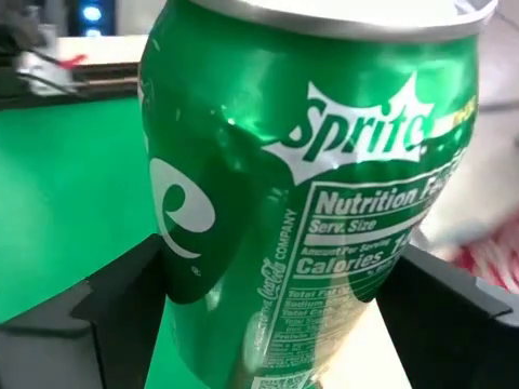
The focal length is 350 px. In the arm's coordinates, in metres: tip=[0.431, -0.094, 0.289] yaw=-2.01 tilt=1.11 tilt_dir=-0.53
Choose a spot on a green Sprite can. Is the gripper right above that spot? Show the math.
Green Sprite can: at (308, 107)
Where the gripper would land: below the picture
Error right in the picture ~ -0.012 m
Error up in the picture ~ -0.014 m (measured parallel to the ground, though from here the point appears above the landing spot)
Picture right, in the arm's axes = (cos(yaw), sin(yaw)) = (cos(-2.01), sin(-2.01)) = (-0.425, -0.905)
Picture up, in the arm's axes = (-sin(yaw), cos(yaw)) = (0.905, -0.425)
Move = error right * picture right + error up * picture up = -0.012 * (-0.425, -0.905) + (-0.014) * (0.905, -0.425) = (-0.008, 0.017) m
Target = tip + move = (0.431, -0.094) + (-0.008, 0.017) = (0.423, -0.077) m
Distance to move = sqrt((-0.008)**2 + 0.017**2) = 0.019 m
Lined up (within 0.02 m)? 0.019 < 0.02, so yes
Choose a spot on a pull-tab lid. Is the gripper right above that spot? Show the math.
Pull-tab lid: at (395, 21)
Where the gripper would land: below the picture
Error right in the picture ~ -0.003 m
Error up in the picture ~ -0.009 m (measured parallel to the ground, though from here the point appears above the landing spot)
Picture right, in the arm's axes = (cos(yaw), sin(yaw)) = (cos(-2.01), sin(-2.01)) = (-0.425, -0.905)
Picture up, in the arm's axes = (-sin(yaw), cos(yaw)) = (0.905, -0.425)
Move = error right * picture right + error up * picture up = -0.003 * (-0.425, -0.905) + (-0.009) * (0.905, -0.425) = (-0.007, 0.007) m
Target = tip + move = (0.431, -0.094) + (-0.007, 0.007) = (0.424, -0.087) m
Distance to move = sqrt((-0.007)**2 + 0.007**2) = 0.010 m
Lined up (within 0.02 m)? 0.010 < 0.02, so yes
